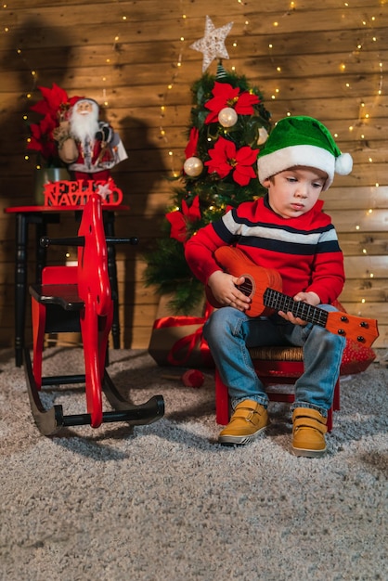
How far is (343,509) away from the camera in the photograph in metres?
1.28

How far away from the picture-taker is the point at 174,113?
3076mm

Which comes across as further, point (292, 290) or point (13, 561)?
point (292, 290)

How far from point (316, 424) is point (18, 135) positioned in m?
2.13

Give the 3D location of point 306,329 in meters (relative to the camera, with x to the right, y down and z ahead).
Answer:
(0.28, 0.10, 1.73)

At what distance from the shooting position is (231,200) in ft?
8.48

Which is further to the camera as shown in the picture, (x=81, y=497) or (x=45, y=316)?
(x=45, y=316)

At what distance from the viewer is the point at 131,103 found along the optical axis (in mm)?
3098

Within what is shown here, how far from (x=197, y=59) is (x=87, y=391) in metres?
1.88

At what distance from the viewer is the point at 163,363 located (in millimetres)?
2627

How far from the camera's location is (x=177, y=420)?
1858mm

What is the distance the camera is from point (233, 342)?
174cm

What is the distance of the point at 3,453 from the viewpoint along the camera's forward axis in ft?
5.29

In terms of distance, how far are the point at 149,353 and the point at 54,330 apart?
78 cm

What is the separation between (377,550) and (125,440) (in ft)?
2.39

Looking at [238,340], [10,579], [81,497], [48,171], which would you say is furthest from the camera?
[48,171]

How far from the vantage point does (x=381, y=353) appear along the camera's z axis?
9.44 feet

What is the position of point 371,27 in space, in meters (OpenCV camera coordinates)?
(0.75, -1.11, 2.95)

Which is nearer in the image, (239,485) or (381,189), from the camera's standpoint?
(239,485)

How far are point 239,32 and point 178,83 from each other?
1.12ft

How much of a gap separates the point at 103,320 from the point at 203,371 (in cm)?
90

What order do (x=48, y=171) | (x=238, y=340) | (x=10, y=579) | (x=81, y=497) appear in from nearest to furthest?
(x=10, y=579), (x=81, y=497), (x=238, y=340), (x=48, y=171)

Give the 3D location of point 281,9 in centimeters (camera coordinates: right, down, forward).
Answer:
(38, -120, 299)
